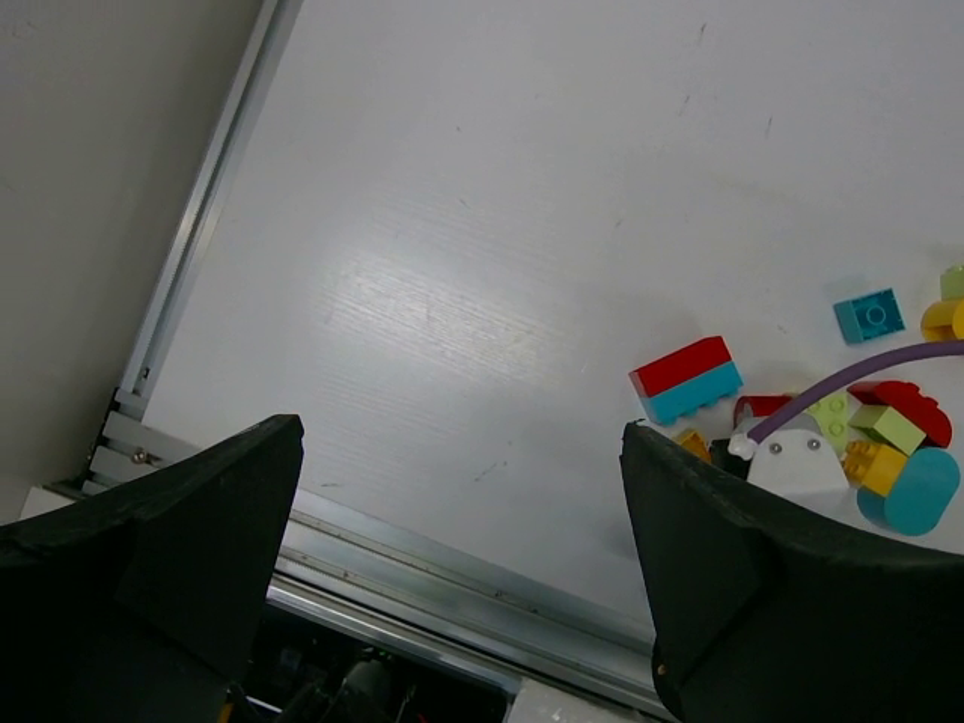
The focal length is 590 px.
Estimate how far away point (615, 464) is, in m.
0.437
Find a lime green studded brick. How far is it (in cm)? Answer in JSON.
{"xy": [881, 422], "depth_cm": 39.9}
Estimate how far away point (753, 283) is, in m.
0.436
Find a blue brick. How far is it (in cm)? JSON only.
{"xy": [868, 317], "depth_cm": 41.2}
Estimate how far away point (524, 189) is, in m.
0.446
